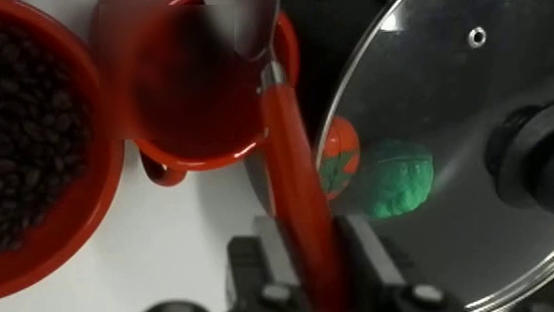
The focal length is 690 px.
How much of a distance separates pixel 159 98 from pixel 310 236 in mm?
193

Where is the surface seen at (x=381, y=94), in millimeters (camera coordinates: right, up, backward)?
(46, 28, -326)

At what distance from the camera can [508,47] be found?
343 mm

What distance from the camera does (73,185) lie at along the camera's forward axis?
0.349 metres

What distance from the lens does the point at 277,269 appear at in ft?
0.469

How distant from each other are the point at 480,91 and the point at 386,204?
0.132 m

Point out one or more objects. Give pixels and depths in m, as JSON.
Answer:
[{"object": "red cup", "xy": [181, 111], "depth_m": 0.339}, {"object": "spoon", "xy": [291, 140], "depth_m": 0.183}]

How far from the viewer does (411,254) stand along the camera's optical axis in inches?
18.49

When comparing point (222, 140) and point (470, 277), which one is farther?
point (470, 277)

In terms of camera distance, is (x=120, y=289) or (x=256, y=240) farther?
(x=120, y=289)

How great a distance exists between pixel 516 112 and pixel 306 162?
0.217 meters

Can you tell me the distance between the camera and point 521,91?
36.6 centimetres

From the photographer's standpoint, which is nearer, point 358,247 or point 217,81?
point 358,247

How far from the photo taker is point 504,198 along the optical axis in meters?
0.369

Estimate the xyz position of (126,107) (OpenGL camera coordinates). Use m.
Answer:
(-0.069, 0.022, -0.309)

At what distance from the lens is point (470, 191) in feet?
1.653

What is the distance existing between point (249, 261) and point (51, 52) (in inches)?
8.24

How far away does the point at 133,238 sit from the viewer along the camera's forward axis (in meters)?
0.428
